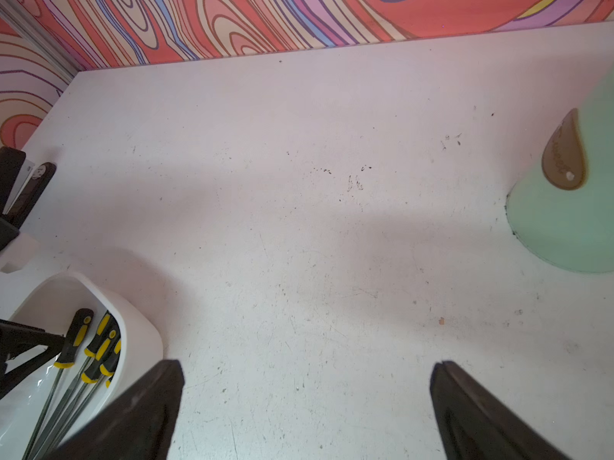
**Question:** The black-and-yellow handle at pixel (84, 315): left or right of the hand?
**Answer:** Left

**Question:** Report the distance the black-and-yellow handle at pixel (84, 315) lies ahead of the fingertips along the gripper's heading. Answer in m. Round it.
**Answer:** 0.18 meters

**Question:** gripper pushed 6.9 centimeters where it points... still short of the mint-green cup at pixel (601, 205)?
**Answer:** Yes

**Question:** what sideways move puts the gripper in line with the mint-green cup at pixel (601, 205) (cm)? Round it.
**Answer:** 18 centimeters to the right

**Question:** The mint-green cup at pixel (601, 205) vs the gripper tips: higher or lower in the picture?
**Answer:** Higher

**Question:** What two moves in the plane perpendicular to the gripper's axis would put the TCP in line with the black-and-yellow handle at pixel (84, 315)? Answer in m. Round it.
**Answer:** 0.28 meters to the left, 0.14 meters down

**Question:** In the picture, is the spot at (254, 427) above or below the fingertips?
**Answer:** Below

